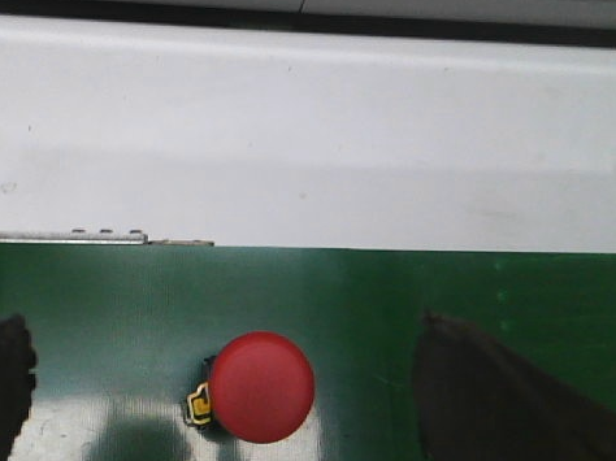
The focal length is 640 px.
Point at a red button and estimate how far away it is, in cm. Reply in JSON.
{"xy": [261, 385], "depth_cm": 22.2}
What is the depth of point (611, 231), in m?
0.407
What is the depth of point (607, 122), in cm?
43.4
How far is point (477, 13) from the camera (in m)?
0.428
